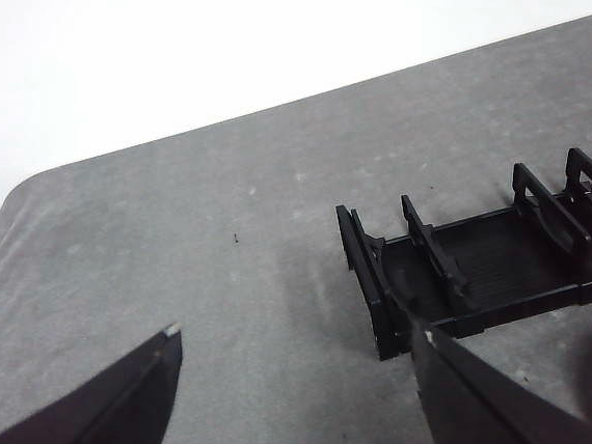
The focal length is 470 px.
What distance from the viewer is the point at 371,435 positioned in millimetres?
358

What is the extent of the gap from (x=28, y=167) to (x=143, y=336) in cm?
44.5

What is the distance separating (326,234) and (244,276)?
0.101 m

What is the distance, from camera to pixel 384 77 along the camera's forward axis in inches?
29.40

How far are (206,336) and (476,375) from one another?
1.291 ft

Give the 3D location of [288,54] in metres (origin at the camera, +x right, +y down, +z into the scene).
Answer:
(-0.012, -0.253, 0.713)

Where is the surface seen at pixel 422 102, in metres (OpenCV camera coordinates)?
(0.179, -0.171, 0.672)

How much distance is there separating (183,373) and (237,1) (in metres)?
0.498

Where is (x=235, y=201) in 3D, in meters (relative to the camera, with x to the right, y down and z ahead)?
(-0.077, -0.026, 0.599)

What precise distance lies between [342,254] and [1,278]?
0.422 meters

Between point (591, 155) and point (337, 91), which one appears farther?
point (337, 91)

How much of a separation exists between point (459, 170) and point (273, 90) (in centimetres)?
33.3

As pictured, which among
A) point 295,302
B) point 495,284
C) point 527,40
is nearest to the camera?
point 495,284

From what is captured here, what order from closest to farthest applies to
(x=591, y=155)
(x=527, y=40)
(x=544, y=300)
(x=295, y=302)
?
(x=544, y=300)
(x=295, y=302)
(x=591, y=155)
(x=527, y=40)

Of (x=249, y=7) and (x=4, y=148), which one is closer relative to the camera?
(x=249, y=7)

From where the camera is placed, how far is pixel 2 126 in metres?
0.710

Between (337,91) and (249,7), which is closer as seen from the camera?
(249,7)

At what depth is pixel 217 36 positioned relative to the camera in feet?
2.233

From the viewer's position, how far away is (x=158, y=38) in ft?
2.196

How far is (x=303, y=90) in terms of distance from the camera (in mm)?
755

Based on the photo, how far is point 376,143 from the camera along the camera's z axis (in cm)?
62.4

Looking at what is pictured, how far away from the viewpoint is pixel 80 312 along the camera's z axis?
0.514m

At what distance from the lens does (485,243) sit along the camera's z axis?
459 mm
